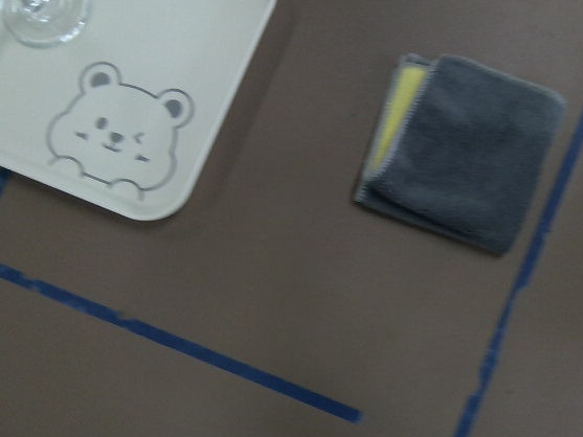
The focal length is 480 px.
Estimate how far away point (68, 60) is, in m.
0.379
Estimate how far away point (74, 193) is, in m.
0.363
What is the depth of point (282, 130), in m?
0.373
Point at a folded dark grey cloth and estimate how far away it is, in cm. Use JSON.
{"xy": [471, 159], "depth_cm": 35.4}
